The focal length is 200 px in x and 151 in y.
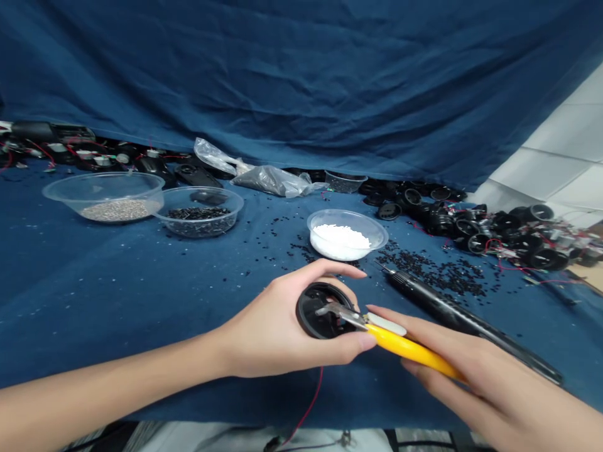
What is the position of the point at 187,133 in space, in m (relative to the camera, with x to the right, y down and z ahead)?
(-0.303, -0.330, 0.552)

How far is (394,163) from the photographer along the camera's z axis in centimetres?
60.6

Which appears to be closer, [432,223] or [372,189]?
[432,223]

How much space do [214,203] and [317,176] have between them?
0.338 meters

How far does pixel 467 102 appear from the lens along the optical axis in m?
0.456

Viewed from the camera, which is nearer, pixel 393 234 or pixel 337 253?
pixel 337 253

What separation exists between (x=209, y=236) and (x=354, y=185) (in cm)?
47.0

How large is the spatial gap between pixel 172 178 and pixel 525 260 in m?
0.821

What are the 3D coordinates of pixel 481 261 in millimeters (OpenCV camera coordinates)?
(374, 98, 400)

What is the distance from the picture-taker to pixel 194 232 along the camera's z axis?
0.330 m

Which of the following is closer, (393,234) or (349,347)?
(349,347)

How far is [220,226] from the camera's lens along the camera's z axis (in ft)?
1.179

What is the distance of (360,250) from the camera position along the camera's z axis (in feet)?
1.088

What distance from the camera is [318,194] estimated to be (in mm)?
566

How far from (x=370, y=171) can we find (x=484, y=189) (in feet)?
1.306

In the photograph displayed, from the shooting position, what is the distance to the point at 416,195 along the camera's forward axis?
51.7 cm

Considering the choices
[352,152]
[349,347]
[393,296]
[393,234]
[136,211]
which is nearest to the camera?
[349,347]

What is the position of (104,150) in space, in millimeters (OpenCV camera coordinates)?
(-477, -245, 509)

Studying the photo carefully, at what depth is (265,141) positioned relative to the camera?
0.566 m

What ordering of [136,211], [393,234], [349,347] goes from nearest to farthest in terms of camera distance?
1. [349,347]
2. [136,211]
3. [393,234]

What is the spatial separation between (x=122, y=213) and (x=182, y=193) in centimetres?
12.6

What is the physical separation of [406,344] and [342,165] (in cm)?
59.4

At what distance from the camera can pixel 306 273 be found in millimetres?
165
